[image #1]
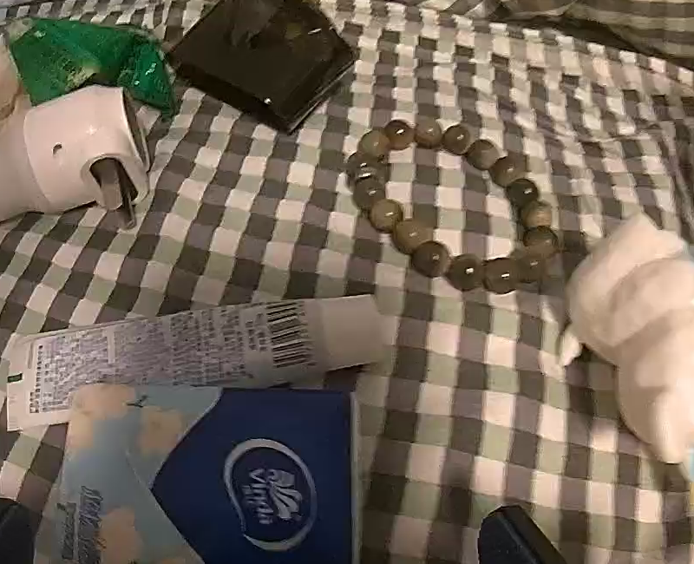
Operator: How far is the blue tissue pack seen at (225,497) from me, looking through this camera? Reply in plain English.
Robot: 4.2 inches, roughly.
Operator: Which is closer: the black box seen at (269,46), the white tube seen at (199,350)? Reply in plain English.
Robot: The white tube is in front.
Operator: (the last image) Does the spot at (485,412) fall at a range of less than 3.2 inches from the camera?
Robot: no
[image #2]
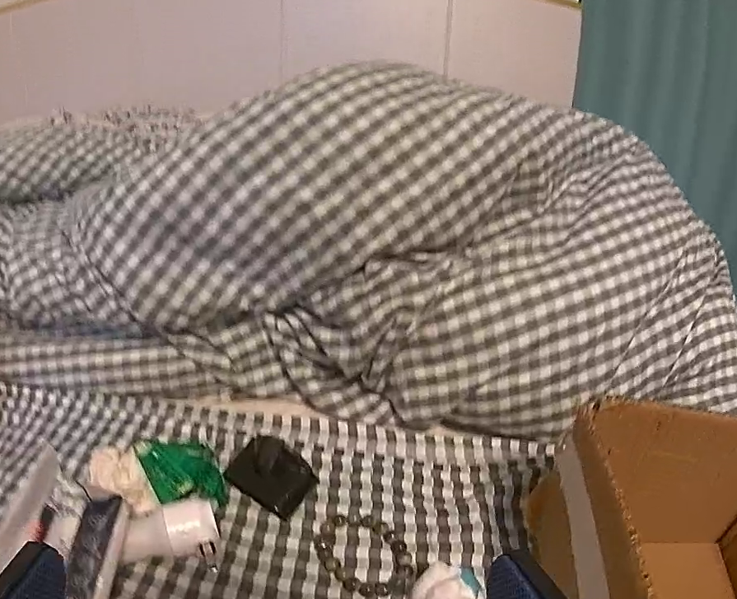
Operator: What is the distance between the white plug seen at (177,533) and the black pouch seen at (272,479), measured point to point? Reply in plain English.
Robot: Just about 3.6 inches.
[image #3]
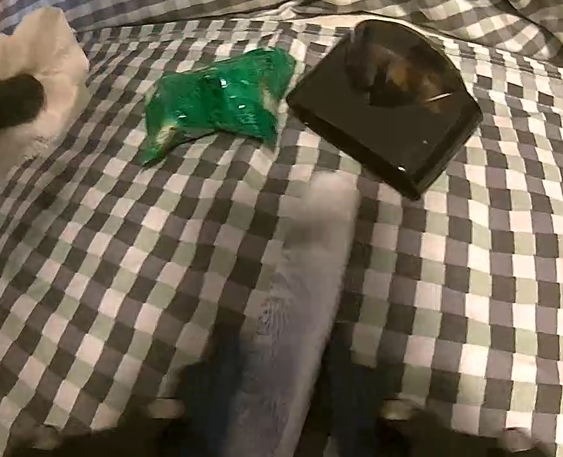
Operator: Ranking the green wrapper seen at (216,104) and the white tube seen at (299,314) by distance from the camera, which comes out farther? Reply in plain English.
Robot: That would be the green wrapper.
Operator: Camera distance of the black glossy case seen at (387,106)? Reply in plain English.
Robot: Approximately 5.5 inches.
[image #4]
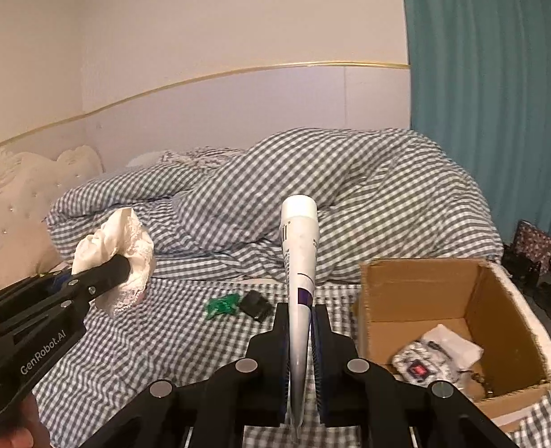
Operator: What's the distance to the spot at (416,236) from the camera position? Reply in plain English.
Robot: 21.5 inches, roughly.
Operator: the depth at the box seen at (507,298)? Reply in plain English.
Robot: 11.2 inches.
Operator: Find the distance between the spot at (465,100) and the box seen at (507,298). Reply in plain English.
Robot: About 52.2 inches.
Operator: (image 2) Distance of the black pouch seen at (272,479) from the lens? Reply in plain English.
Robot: Approximately 14.9 inches.
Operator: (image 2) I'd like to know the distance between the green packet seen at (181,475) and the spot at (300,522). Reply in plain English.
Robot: About 4.1 inches, straight-line.
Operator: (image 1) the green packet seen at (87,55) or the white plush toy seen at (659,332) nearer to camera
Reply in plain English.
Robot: the white plush toy
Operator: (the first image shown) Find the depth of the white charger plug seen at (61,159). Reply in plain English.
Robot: About 6.3 inches from the camera.
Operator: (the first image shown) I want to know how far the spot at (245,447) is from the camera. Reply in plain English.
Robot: Around 4.5 inches.
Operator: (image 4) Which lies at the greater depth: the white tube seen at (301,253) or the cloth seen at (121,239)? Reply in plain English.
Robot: The cloth, I'd say.
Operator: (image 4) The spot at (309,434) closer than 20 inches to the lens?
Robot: yes
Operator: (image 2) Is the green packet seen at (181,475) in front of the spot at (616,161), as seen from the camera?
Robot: yes
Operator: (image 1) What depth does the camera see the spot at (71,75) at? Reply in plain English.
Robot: I'd say 7.1 inches.
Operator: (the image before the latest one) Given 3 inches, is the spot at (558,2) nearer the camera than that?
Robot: no
